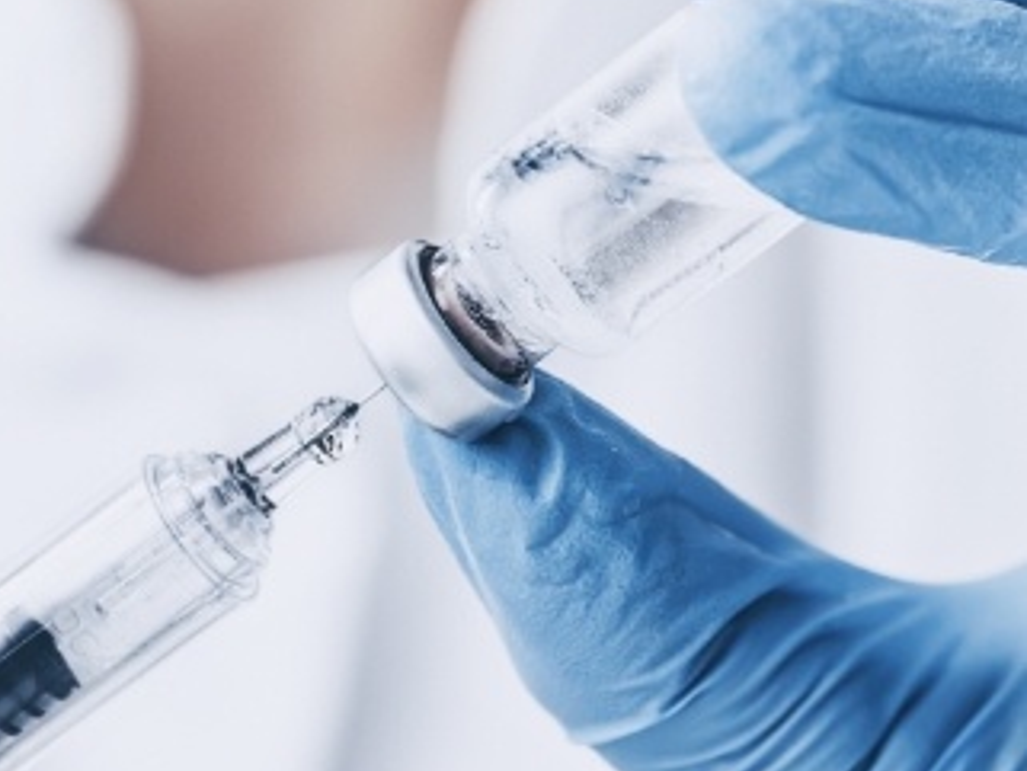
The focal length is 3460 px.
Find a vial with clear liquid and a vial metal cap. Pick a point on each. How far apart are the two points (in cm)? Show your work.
Vial with clear liquid: at (564, 247), depth ≈ 22.8 cm
Vial metal cap: at (427, 350), depth ≈ 23.0 cm
Gap across the image ≈ 1.1 cm
Depth gap = 23.0 − 22.8 = 0.2 cm
Distance = √(gap across the image² + depth gap²) = √(1.1² + 0.2²) = 1.1 cm
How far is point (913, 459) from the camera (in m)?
0.30
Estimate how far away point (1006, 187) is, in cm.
23.0
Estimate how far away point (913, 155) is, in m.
0.23
